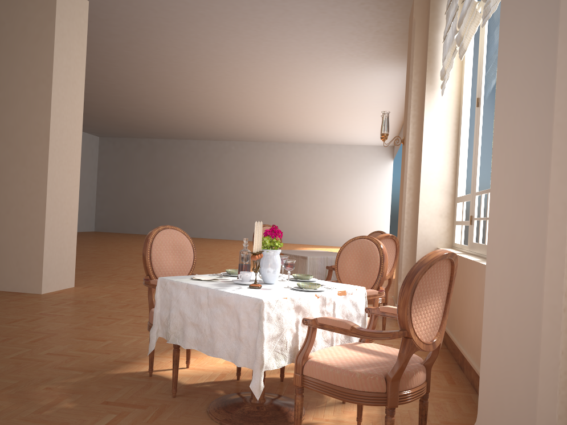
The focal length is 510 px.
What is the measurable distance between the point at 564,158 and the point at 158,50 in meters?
9.37

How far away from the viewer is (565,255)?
1069mm

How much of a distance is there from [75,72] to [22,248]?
2210 millimetres

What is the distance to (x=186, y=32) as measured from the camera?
8.45 meters

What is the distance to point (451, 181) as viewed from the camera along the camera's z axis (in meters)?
5.12

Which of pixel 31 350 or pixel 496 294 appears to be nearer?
pixel 496 294

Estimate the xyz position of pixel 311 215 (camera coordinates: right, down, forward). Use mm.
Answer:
(1106, 103, 19985)

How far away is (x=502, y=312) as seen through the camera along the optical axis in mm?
1412

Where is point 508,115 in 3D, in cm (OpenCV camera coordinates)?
(65, -28, 147)

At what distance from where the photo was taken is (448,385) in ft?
10.6

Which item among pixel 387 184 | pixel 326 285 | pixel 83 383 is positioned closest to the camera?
pixel 326 285

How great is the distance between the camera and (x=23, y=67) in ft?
19.2

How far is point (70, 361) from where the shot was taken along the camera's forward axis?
10.9 feet

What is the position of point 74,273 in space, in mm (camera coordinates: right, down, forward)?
(-2643, 768, 6389)

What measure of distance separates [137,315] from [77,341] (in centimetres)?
105

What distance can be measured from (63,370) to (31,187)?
333 cm

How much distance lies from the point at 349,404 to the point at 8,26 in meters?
5.68

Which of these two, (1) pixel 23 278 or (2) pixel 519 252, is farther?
(1) pixel 23 278

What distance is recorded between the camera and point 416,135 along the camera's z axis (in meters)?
5.36

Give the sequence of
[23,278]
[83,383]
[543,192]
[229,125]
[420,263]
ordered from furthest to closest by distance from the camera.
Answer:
[229,125] > [23,278] > [83,383] > [420,263] > [543,192]

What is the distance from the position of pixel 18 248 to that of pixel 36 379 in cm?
334

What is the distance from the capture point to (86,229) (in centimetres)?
2085
